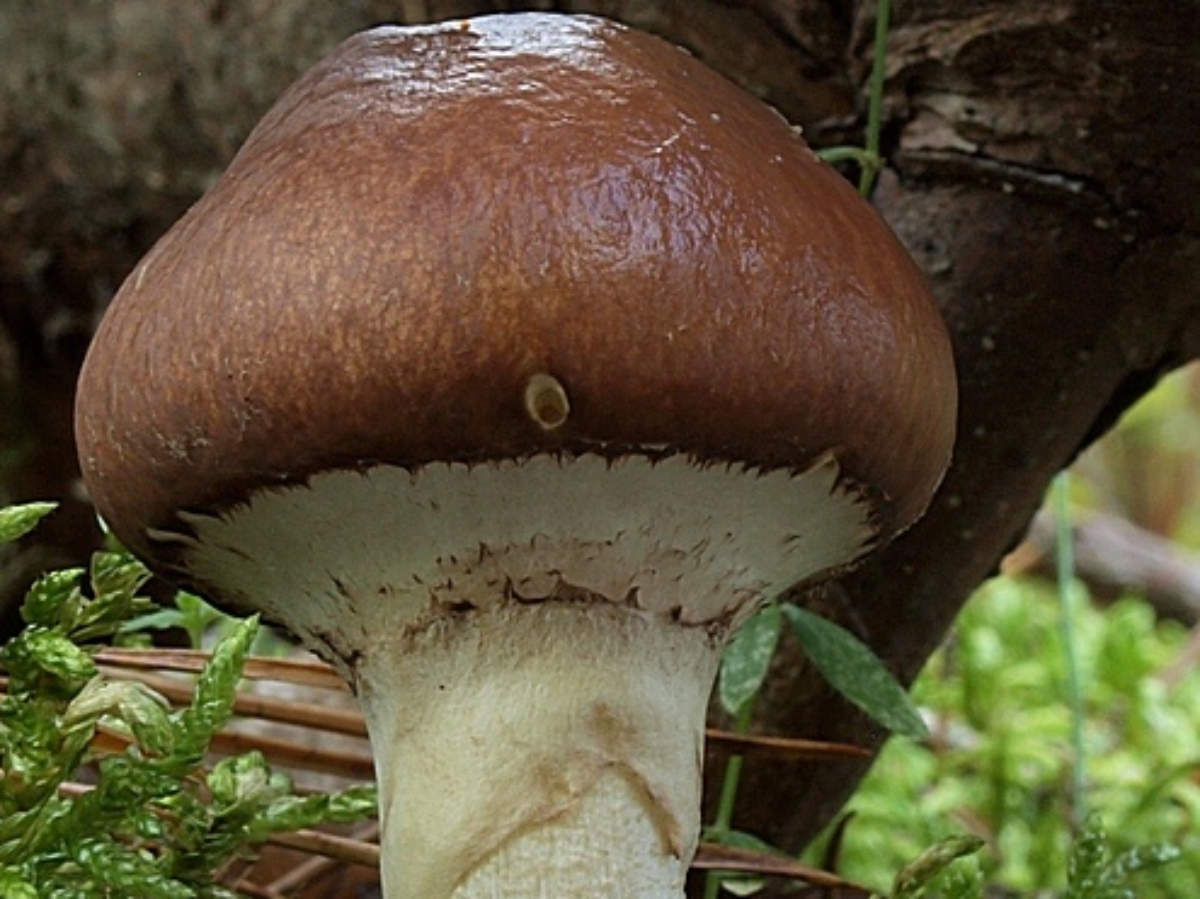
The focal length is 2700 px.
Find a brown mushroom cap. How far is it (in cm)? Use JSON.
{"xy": [515, 284], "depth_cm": 16.4}
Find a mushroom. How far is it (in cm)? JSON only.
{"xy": [534, 568], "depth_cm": 17.9}
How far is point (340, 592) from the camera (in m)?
0.187
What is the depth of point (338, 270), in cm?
16.6
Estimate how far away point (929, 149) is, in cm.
24.0
